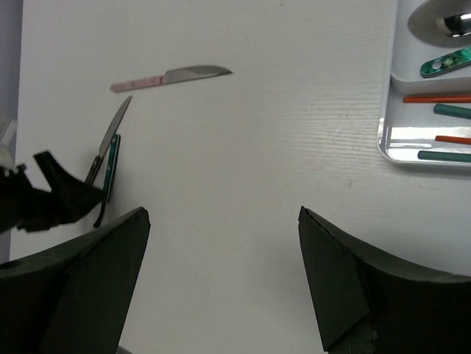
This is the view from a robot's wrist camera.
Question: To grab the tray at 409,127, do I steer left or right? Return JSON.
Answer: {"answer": "right"}

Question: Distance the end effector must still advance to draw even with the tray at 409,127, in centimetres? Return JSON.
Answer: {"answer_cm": 11.8}

